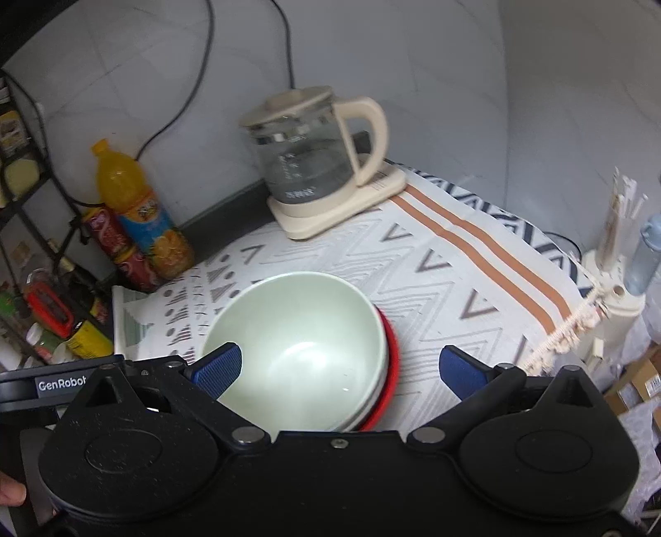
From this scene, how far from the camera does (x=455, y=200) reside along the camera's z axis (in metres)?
0.451

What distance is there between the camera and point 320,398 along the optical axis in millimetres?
263

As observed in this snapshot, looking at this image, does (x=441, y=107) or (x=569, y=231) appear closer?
(x=441, y=107)

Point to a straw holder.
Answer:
(615, 256)

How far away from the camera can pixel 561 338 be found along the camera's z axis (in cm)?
27.5

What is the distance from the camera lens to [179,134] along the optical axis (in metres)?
0.451

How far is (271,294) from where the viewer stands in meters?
0.276

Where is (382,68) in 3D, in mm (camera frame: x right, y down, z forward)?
(92, -440, 553)

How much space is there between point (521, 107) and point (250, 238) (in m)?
0.884

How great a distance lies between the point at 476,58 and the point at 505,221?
58.6cm

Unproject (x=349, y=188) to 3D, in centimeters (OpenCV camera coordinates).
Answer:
(1.5, -13.2, 46.7)

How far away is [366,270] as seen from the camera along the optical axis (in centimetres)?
39.7

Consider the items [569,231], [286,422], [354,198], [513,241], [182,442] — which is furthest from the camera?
[569,231]

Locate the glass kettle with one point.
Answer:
(310, 161)

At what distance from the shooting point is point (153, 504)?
1.25 inches

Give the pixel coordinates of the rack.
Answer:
(37, 198)

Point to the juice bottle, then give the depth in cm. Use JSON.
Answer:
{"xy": [140, 215], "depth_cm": 41.1}

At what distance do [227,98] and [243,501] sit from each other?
573mm

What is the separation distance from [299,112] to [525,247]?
13.53 inches

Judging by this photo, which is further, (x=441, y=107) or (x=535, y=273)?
(x=441, y=107)

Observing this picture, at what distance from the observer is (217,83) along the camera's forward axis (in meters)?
0.430
